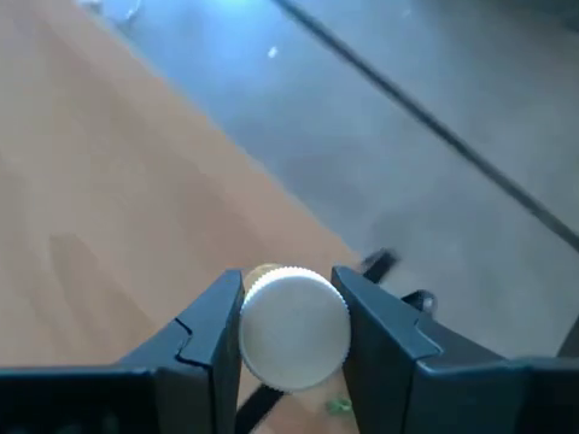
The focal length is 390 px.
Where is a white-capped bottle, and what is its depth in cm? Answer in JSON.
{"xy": [293, 328], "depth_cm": 8.6}
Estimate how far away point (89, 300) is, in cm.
20.6
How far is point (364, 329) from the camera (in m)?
0.079
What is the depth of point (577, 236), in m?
1.606
